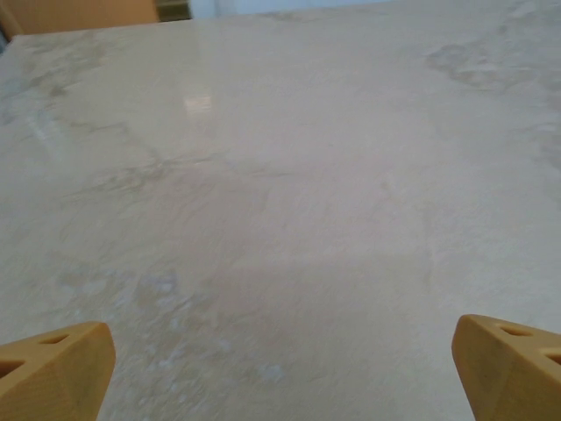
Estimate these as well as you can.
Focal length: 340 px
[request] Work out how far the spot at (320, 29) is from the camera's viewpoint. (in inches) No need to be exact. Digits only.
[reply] 15
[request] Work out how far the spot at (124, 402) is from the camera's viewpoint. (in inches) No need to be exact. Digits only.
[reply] 6
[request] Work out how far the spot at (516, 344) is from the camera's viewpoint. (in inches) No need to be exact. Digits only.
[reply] 3
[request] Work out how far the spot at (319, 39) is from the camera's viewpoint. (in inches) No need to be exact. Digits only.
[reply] 14
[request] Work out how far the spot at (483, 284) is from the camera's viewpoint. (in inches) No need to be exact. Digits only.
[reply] 7
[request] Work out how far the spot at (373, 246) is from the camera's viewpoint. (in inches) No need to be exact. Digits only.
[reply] 8
